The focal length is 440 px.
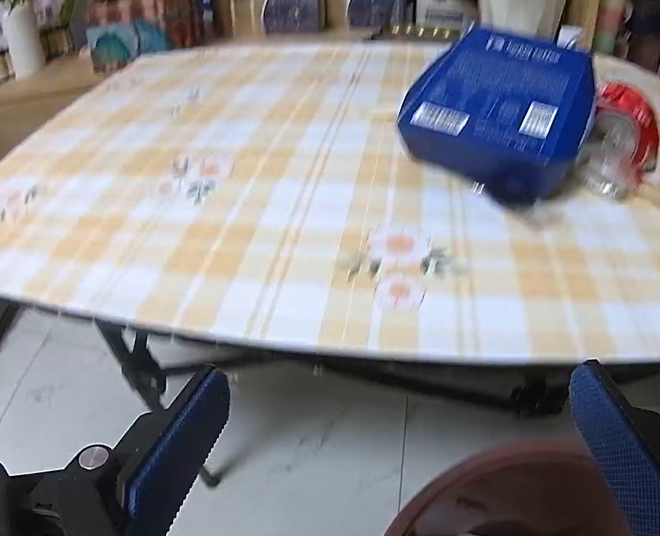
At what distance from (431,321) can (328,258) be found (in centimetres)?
7.3

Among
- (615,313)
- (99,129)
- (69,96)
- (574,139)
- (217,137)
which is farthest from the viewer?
(69,96)

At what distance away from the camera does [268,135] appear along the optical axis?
0.384 m

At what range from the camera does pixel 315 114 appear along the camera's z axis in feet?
1.367

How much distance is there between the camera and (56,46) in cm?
98.8

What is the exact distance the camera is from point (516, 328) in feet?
0.693

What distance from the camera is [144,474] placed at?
0.070m

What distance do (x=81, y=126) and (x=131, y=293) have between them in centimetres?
33.1

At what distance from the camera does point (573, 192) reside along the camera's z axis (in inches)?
11.76

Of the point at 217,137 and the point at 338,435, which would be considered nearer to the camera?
the point at 217,137

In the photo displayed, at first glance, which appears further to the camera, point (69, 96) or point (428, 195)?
point (69, 96)

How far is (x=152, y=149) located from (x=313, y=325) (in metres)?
0.266

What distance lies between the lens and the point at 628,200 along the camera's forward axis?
290 mm

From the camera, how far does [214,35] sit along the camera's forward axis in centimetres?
85.8

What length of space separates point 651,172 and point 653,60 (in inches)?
19.77

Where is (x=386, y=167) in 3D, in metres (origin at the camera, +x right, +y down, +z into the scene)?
(0.043, -0.078, 0.333)

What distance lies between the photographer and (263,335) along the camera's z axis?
221 millimetres

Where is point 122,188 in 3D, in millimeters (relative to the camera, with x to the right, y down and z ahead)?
(-176, -63, 336)

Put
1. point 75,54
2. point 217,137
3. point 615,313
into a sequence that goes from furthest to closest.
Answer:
point 75,54 → point 217,137 → point 615,313

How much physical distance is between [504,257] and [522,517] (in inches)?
12.57

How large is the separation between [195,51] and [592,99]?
61.5 centimetres

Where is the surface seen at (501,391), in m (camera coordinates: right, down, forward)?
(0.160, 0.120, 0.386)

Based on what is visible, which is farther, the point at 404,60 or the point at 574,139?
the point at 404,60
